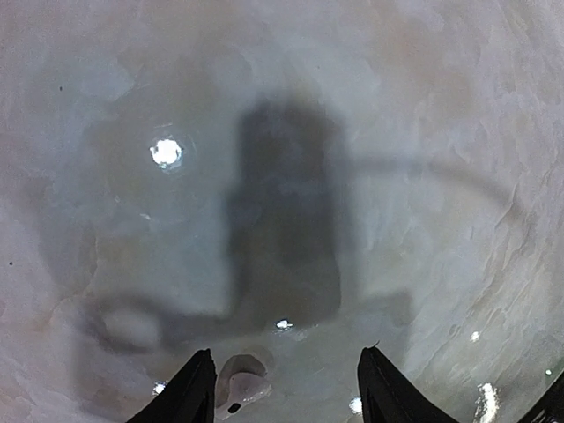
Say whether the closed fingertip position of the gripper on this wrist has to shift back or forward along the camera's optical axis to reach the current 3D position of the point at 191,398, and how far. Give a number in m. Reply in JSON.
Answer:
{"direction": "back", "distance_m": 0.025}

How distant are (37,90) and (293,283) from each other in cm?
12.3

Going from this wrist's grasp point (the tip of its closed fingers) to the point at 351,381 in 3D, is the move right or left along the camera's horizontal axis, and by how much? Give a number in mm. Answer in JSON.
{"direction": "right", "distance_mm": 31}

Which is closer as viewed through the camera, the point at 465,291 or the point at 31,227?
the point at 31,227

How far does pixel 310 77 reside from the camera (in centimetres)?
9.8

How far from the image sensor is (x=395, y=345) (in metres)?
0.12

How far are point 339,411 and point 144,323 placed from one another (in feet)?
0.34

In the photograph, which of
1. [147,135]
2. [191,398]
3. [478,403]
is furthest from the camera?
[478,403]

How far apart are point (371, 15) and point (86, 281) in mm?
150

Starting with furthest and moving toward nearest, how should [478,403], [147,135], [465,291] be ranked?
[478,403] > [465,291] > [147,135]

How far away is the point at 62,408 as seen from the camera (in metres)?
0.10

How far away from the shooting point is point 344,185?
0.11 metres

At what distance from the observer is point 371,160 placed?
0.11 meters

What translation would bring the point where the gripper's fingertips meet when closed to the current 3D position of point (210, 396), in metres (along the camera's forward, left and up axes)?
(-0.009, 0.025, -0.009)

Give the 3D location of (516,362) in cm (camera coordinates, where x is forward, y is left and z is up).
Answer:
(15.6, -17.3, -11.3)

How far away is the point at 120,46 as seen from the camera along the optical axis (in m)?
0.08

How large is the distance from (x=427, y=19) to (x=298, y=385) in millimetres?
171

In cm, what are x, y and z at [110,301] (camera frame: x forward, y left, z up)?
(9.8, 6.6, -3.5)

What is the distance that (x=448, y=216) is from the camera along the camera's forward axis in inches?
4.65

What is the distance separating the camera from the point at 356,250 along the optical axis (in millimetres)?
112

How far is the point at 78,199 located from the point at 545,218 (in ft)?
0.78

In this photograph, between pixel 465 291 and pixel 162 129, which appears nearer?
pixel 162 129

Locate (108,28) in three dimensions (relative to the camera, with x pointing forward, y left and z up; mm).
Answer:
(81, 62, 65)

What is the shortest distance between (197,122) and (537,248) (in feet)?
0.64

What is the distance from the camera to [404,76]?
104mm

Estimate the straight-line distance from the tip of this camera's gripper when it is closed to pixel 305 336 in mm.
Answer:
23

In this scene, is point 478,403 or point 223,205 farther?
point 478,403
